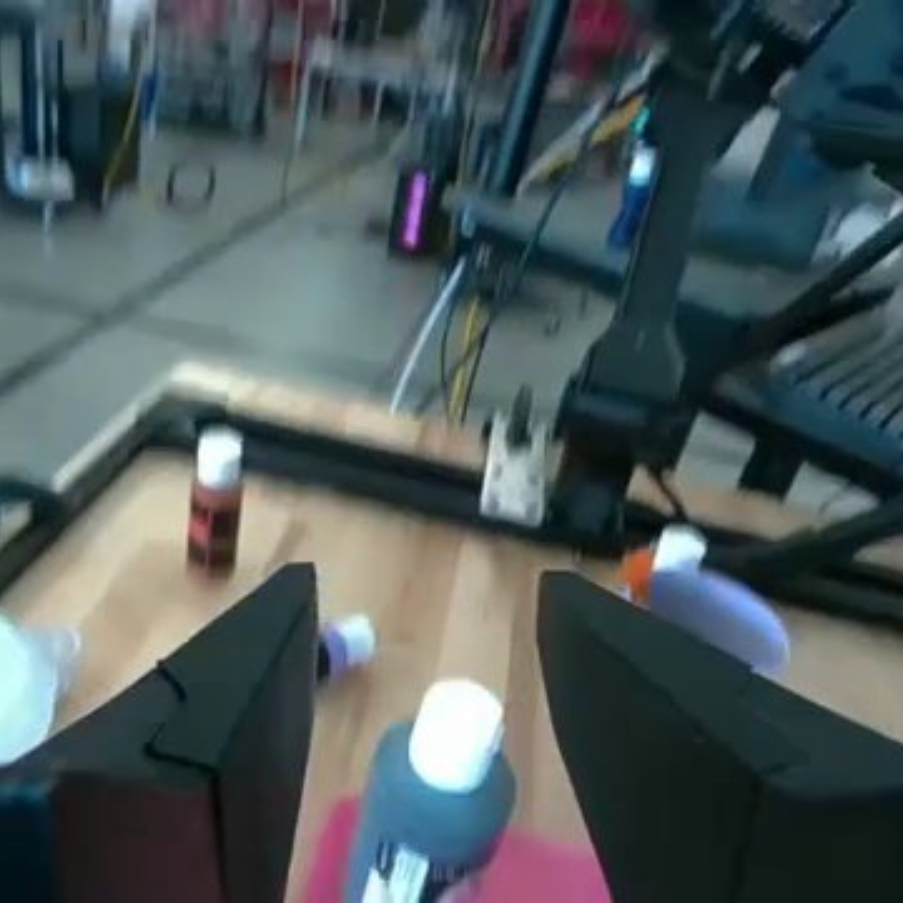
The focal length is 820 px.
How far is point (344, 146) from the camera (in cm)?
533.8
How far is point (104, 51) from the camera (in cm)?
393.8
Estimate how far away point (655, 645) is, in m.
0.081
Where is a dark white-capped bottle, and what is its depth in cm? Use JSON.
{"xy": [447, 768], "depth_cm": 25.5}
